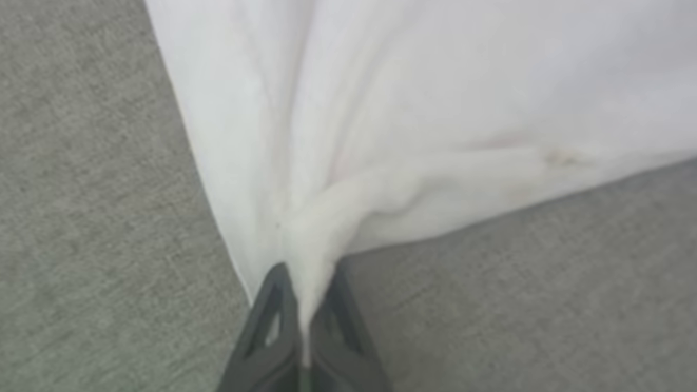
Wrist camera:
what is distance of the spot at pixel (431, 379) to the camera
Reply in plain English.
Around 95 mm.

Tell me the distance between the spot at pixel (149, 266) and the spot at pixel (642, 65). Reply in plain English.
~106 mm

Tell me the distance from the viewpoint to the spot at pixel (199, 90). Reply in plain English.
Roughly 110 mm.

Quick one: the spot at pixel (301, 101) or the spot at pixel (284, 319), which is farther out from the camera? Reply in plain English.
The farther one is the spot at pixel (301, 101).

What depth would a depth sensor at the camera report for the spot at pixel (149, 266)? Reply in plain English.
Roughly 102 mm from the viewpoint.

